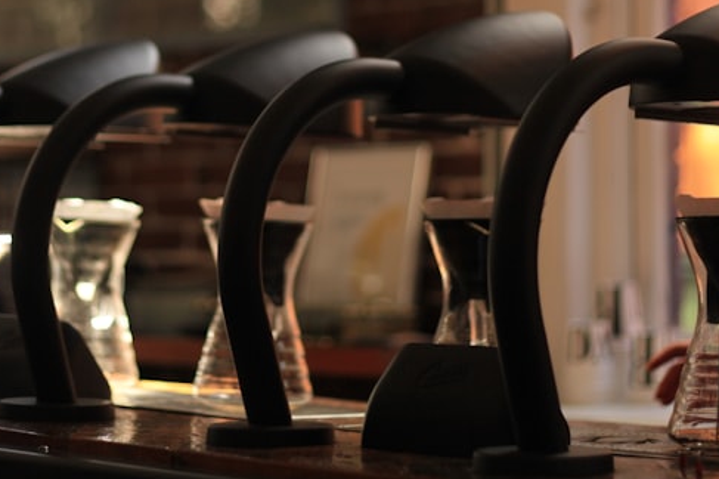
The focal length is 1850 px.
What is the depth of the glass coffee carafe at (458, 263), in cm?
146.0
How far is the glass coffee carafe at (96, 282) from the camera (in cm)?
180.2
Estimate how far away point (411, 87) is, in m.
1.32
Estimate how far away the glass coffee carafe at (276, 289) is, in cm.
161.6
